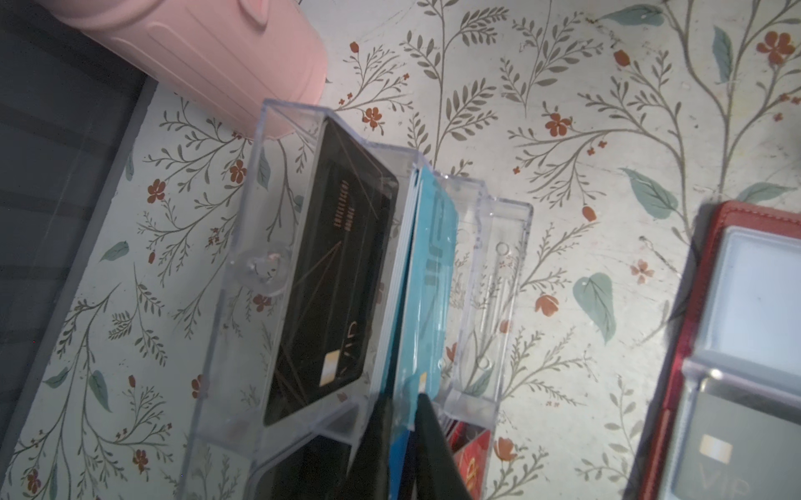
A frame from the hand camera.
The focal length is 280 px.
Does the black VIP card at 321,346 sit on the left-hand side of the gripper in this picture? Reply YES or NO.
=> YES
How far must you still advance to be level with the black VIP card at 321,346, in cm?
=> 1.1 centimeters
